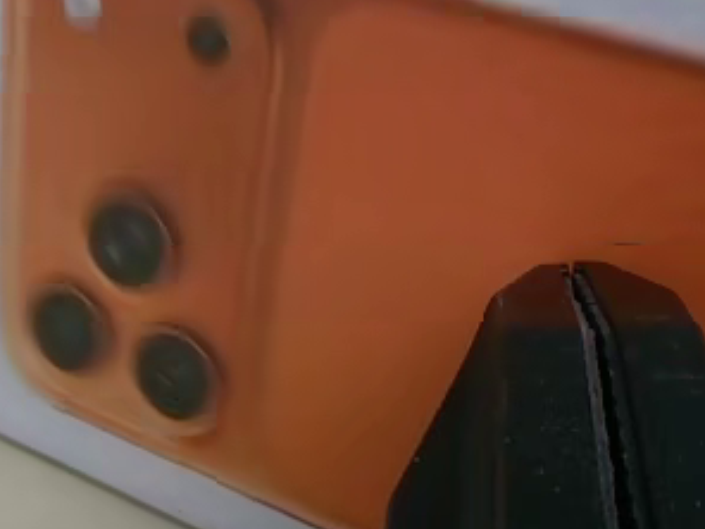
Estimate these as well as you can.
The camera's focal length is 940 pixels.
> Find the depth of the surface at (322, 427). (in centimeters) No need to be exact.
13 cm
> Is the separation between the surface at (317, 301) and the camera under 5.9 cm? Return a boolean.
false
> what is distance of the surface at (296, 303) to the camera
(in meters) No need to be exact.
0.12 m
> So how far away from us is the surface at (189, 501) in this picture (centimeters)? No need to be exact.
14 cm
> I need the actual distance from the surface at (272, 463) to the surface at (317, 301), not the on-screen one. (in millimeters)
27 mm
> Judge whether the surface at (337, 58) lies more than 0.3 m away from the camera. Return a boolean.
false
